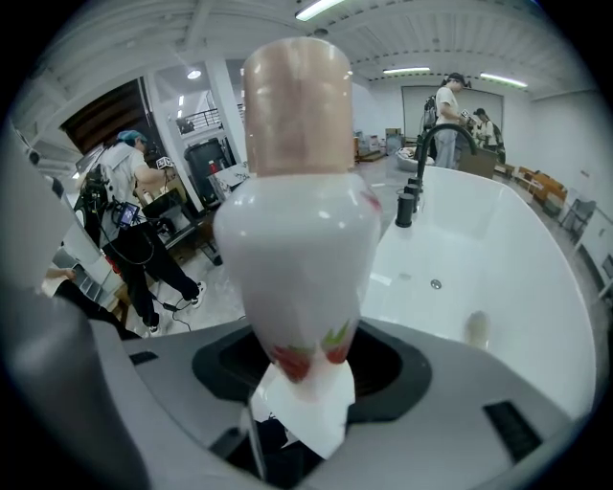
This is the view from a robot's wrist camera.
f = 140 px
<question>Does this frame include the black tap? (Y/N)</question>
<answer>Y.</answer>
<question>Range to the point at <228, 313>? (in m)</question>
<answer>0.92 m.</answer>
<question>Please tell me the depth of the point at <234, 131> as seen from the camera. (in m)</question>
<answer>1.59 m.</answer>
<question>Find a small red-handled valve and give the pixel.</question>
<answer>There isn't a small red-handled valve in this view.</answer>
